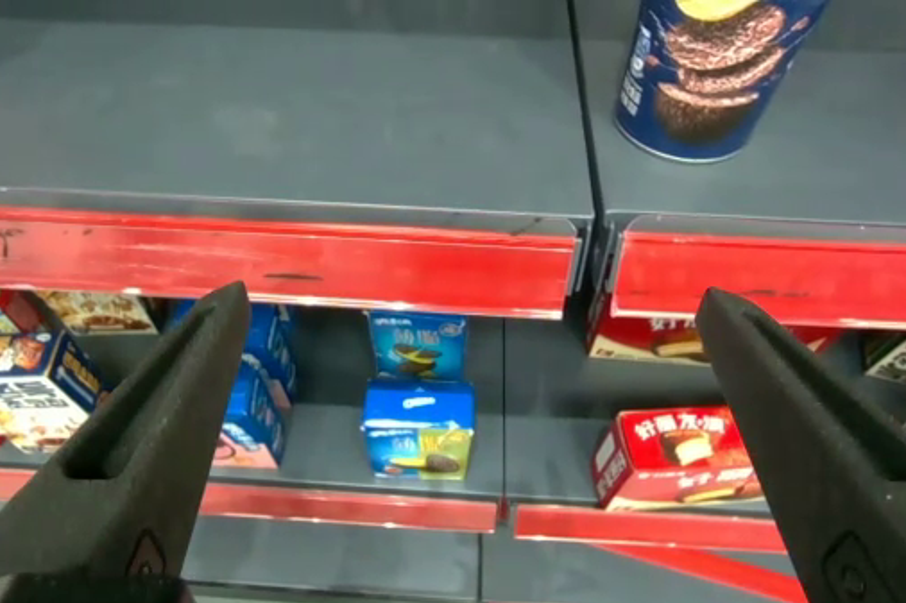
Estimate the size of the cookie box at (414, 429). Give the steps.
Real size ≈ 9.7 cm
Opposite edges: (362, 427), (473, 432)
Size in the image = √((473 - 362)² + (432 - 427)²) = 111 px
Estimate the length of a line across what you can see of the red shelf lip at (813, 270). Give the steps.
Real size ≈ 4.2 cm
Opposite edges: (811, 323), (815, 239)
Size in the image = √((815 - 811)² + (323 - 239)²) = 84 px
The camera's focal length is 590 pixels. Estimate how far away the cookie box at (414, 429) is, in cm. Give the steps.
Distance from the camera = focal length · real size / size in the image = 590 · 9.7 / 111 = 51.6 cm
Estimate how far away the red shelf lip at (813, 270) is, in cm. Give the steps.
Distance from the camera = focal length · real size / size in the image = 590 · 4.2 / 84 = 29.5 cm
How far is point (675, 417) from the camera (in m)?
0.520
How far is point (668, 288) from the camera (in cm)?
28.9
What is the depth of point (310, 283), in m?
0.285
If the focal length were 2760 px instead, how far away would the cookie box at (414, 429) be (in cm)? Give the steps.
Distance from the camera = focal length · real size / size in the image = 2760 · 9.7 / 111 = 241.2 cm
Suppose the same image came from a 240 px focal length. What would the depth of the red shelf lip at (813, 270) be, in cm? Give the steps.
Distance from the camera = focal length · real size / size in the image = 240 · 4.2 / 84 = 12.0 cm
